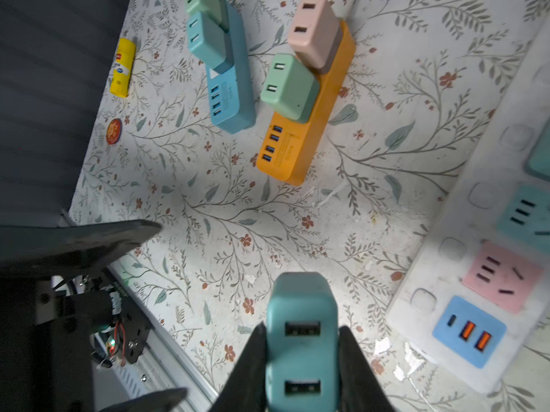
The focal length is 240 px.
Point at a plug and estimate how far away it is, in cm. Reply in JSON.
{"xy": [303, 369], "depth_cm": 8.0}
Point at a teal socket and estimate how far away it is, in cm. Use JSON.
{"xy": [289, 93], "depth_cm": 20.2}
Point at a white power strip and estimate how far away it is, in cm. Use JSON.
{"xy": [492, 178], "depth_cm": 16.5}
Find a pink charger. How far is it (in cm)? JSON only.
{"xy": [314, 31], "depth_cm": 19.0}
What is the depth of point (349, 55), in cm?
24.5
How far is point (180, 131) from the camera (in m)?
0.376
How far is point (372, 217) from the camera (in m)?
0.230
